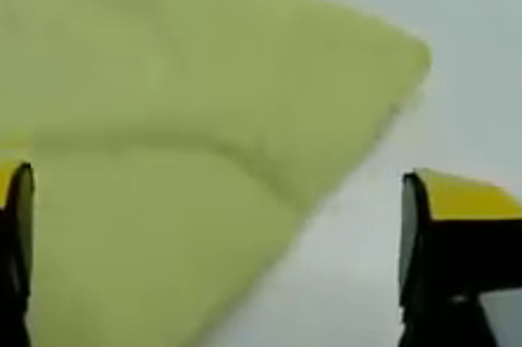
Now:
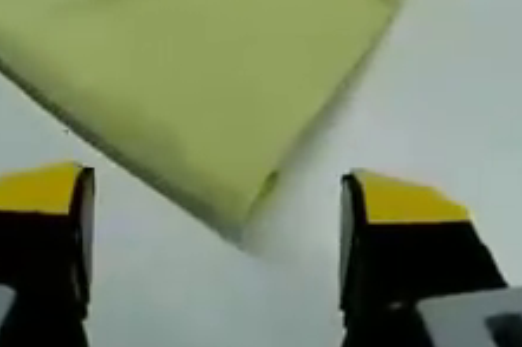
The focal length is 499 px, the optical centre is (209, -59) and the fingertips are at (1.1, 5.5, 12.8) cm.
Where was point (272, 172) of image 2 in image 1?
out of view
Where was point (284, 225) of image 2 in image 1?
out of view
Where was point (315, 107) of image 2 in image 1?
[194, 326]
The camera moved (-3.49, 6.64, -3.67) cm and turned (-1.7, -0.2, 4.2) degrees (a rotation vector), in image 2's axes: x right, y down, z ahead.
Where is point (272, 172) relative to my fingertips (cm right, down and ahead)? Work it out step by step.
In image 1: out of view, so can't triangulate
Depth by eye ≈ 15.5 cm
Right of the camera ≈ 2.1 cm
Down from the camera ≈ 7.8 cm
From the fingertips = (right, down, depth) - fingertips = (2.1, 7.8, 15.5) - (1.1, 5.5, 12.8) = (1.0, 2.3, 2.7) cm
Between the fingers? no
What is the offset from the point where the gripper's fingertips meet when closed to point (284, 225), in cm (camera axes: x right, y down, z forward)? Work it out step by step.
In image 1: out of view, so can't triangulate
Depth by eye ≈ 14.2 cm
Right of the camera ≈ 2.4 cm
Down from the camera ≈ 9.2 cm
From the fingertips = (right, down, depth) - fingertips = (2.4, 9.2, 14.2) - (1.1, 5.5, 12.8) = (1.3, 3.7, 1.4) cm
Between the fingers? no
